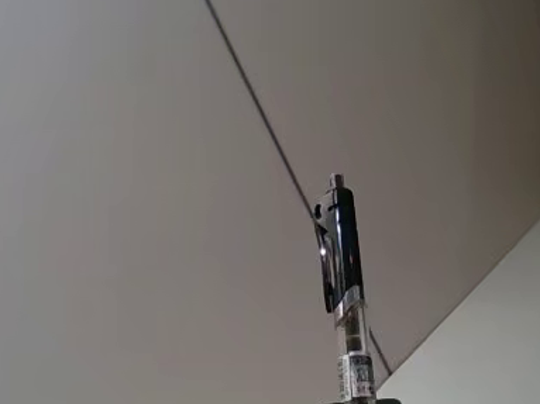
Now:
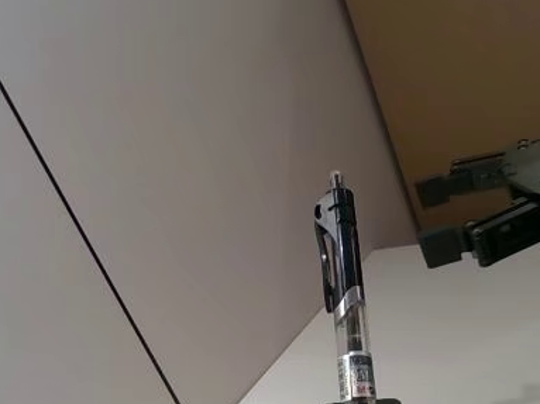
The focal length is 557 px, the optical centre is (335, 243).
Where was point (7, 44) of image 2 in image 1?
[238, 20]
